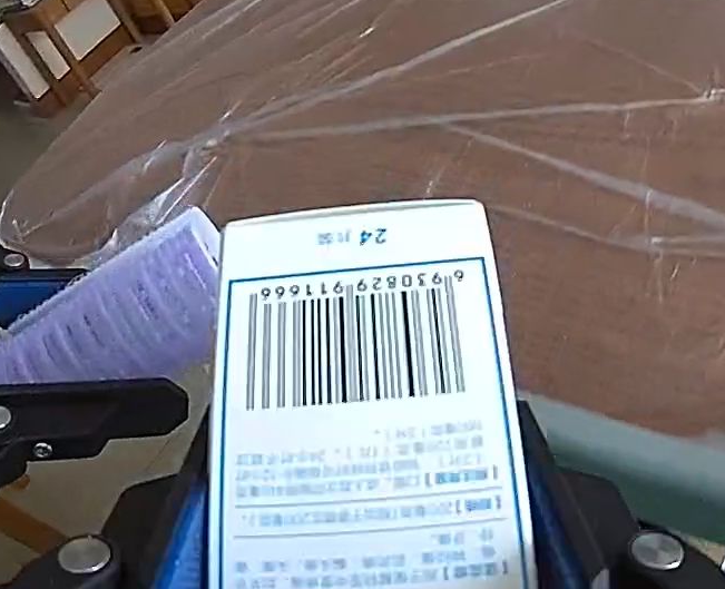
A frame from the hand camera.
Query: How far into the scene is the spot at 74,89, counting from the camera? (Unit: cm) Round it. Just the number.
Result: 252
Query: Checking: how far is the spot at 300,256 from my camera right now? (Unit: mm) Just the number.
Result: 109
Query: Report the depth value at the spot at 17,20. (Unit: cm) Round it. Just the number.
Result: 221
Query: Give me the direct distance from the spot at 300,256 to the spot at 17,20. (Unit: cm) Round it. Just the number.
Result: 267
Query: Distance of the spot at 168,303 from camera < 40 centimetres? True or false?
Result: True.
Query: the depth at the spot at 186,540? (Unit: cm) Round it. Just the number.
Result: 8
